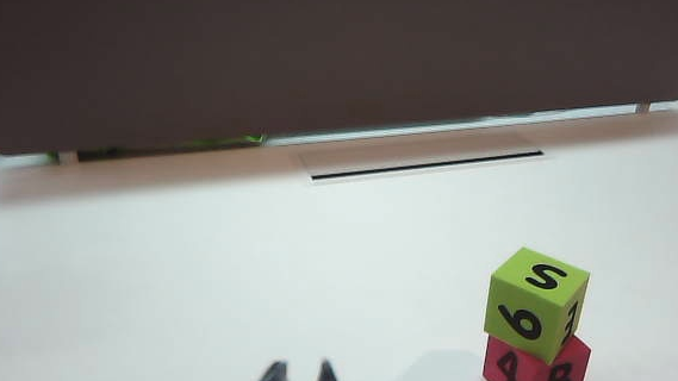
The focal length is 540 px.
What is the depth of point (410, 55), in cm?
84.5
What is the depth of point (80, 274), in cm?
53.4
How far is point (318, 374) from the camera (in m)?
0.423
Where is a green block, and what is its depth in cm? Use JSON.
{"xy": [535, 303], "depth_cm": 36.0}
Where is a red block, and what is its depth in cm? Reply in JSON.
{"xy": [535, 378], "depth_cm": 36.9}
